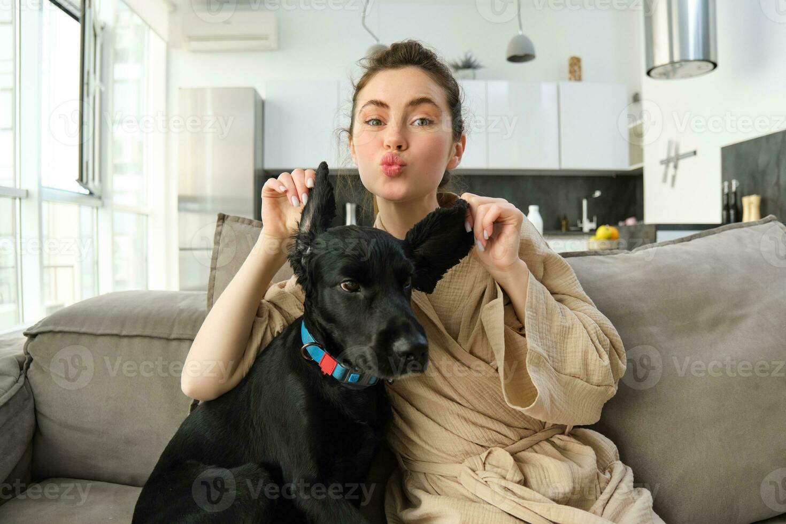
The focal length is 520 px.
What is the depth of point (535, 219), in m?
4.44
